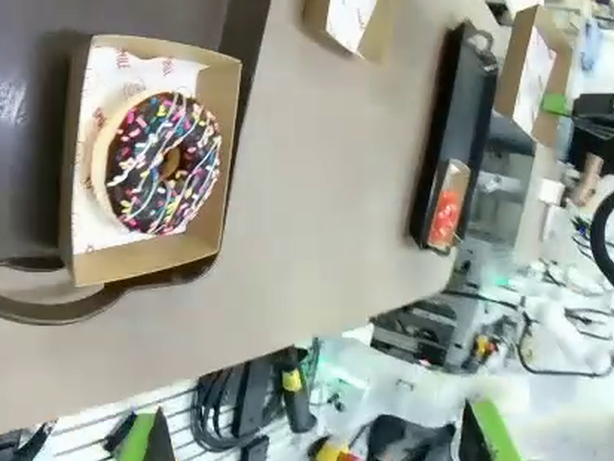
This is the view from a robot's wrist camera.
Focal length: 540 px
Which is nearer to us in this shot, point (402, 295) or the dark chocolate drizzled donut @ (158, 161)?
the dark chocolate drizzled donut @ (158, 161)
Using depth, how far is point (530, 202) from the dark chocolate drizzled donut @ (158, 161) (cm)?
about 229.9 centimeters
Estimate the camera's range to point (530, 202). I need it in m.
about 2.326 meters
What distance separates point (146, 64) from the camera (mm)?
about 314 millimeters
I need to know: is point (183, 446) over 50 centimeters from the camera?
yes
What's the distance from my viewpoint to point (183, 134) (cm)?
about 32.5 centimeters
